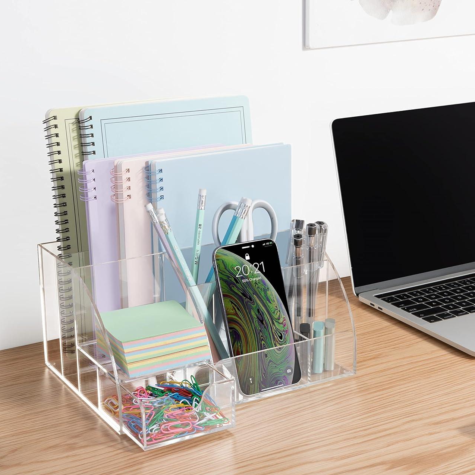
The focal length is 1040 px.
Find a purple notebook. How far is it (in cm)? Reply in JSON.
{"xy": [106, 227], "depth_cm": 101.8}
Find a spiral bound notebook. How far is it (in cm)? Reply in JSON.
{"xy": [69, 205], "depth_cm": 103.4}
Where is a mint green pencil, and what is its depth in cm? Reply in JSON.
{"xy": [185, 271], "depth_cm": 98.6}
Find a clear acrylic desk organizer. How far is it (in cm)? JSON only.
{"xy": [159, 285], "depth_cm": 102.9}
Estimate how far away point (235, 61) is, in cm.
118.3
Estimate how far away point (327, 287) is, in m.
1.030
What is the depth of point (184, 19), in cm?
114.0
